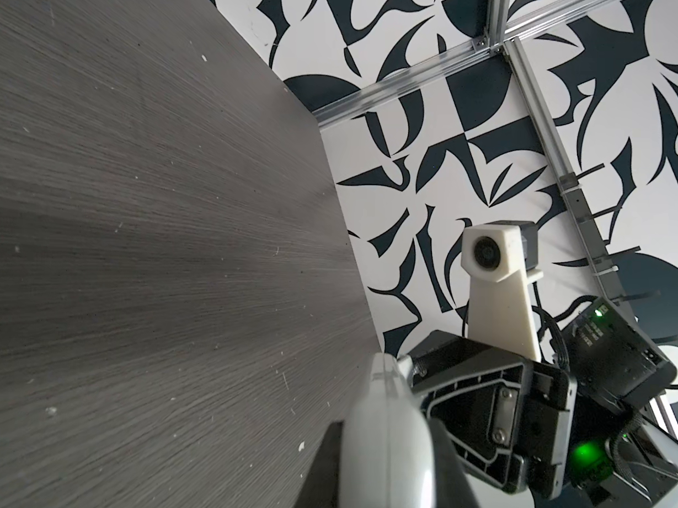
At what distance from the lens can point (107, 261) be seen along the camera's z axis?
0.758 feet

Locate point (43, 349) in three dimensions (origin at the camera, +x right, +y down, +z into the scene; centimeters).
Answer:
(-13.3, 4.0, 18.8)

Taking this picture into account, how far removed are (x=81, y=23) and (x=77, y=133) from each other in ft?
0.276

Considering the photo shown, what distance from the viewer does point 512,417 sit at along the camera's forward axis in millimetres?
203

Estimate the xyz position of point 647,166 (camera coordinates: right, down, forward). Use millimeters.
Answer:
(592, -157, 638)

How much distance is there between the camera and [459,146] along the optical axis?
0.758 meters

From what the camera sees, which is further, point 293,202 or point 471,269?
point 293,202

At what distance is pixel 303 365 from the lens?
0.414m

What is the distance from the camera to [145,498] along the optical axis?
0.695 feet

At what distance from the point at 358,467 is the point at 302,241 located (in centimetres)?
46.2

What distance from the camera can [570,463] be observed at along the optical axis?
273mm

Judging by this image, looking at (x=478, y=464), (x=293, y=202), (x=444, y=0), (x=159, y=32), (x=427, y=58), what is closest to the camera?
(x=478, y=464)

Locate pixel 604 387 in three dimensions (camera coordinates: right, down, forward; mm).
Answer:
(185, 86, 243)

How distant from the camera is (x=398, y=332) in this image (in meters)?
0.777

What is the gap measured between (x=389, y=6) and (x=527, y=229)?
54.3 cm

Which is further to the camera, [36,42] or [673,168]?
[673,168]

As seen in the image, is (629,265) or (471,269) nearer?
(471,269)

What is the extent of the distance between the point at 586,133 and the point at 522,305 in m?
0.645

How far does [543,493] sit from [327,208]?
0.541 metres

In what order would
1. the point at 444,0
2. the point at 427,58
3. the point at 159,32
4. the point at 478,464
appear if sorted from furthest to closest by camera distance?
1. the point at 427,58
2. the point at 444,0
3. the point at 159,32
4. the point at 478,464

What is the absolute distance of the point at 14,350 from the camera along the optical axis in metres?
0.178

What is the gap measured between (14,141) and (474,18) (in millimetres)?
745

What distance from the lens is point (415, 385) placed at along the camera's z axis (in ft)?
0.630
